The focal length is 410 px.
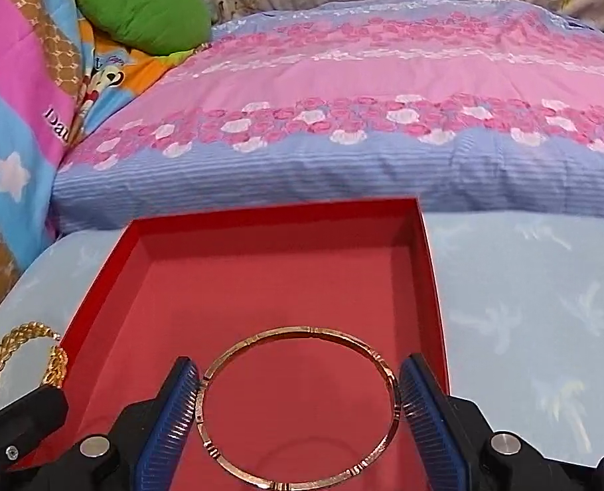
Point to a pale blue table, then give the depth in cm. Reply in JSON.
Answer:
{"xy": [597, 348], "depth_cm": 21.7}

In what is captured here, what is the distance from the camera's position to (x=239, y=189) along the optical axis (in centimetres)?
41.9

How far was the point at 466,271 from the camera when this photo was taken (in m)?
0.292

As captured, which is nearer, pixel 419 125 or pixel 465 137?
pixel 465 137

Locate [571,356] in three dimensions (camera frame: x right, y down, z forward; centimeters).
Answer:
(17.6, 7.0, 21.9)

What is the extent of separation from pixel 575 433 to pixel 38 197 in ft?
1.920

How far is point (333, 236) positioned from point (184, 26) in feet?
2.410

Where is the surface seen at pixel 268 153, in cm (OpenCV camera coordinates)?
(-3.4, -9.4, 41.0)

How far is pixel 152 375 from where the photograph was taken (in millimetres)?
266

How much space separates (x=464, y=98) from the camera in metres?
0.458

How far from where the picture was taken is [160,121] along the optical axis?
0.536 metres

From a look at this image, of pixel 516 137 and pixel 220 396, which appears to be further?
pixel 516 137

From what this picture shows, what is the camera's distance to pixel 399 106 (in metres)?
0.457

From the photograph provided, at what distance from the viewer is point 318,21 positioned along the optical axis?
2.834 feet

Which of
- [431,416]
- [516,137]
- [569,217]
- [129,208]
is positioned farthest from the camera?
[129,208]

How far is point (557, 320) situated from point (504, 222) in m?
0.112

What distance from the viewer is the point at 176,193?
433 millimetres

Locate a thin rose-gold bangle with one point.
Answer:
[299,409]

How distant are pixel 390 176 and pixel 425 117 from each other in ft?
0.347
